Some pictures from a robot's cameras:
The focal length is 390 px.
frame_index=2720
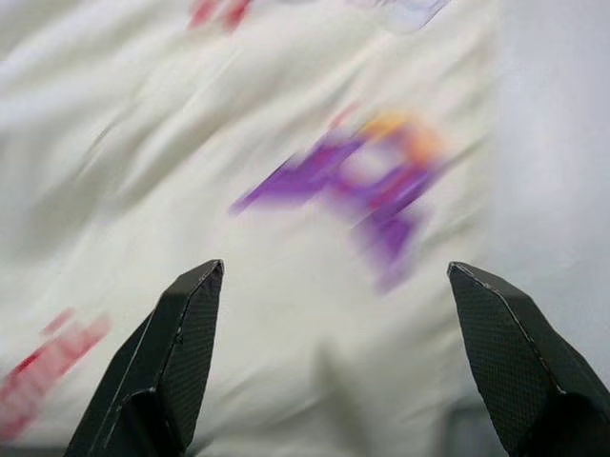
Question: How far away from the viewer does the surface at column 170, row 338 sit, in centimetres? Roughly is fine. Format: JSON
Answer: {"result_cm": 7}

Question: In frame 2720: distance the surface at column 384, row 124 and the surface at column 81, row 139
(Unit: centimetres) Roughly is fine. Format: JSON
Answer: {"result_cm": 23}

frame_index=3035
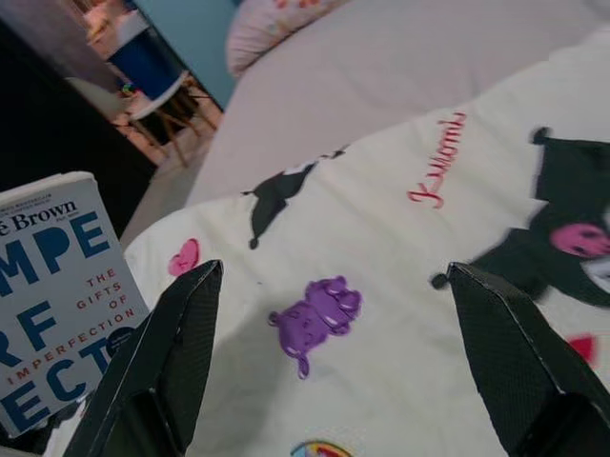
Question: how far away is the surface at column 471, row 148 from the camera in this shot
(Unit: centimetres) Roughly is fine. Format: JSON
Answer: {"result_cm": 44}

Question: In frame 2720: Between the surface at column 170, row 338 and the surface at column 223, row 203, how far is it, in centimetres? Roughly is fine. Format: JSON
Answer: {"result_cm": 20}

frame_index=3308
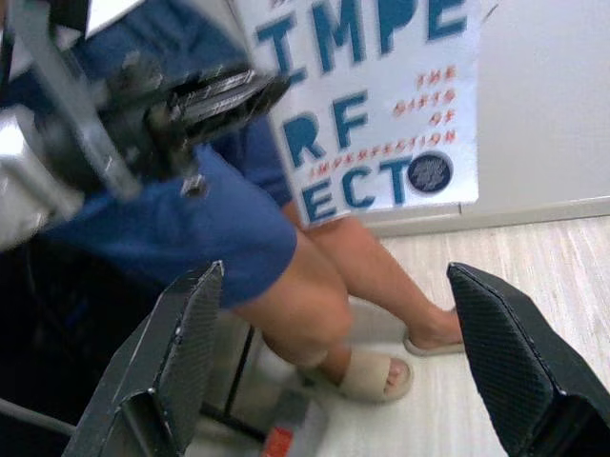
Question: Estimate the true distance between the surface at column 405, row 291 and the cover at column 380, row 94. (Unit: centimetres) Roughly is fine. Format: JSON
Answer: {"result_cm": 48}

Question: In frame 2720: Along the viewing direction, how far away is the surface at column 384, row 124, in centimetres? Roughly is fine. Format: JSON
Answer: {"result_cm": 33}

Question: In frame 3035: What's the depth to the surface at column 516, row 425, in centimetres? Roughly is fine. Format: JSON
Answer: {"result_cm": 8}

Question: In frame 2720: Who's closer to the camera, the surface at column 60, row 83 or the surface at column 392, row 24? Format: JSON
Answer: {"result": "surface at column 60, row 83"}

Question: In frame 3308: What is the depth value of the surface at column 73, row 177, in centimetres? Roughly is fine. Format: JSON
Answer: {"result_cm": 19}

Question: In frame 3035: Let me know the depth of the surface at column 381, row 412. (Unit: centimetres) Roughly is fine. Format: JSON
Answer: {"result_cm": 31}

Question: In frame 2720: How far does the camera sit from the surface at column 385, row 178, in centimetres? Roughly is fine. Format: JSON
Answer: {"result_cm": 31}

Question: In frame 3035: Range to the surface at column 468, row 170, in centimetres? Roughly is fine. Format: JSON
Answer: {"result_cm": 42}

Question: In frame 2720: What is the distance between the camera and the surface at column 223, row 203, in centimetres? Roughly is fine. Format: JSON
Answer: {"result_cm": 27}

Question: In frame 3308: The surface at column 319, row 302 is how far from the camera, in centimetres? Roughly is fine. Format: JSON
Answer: {"result_cm": 48}

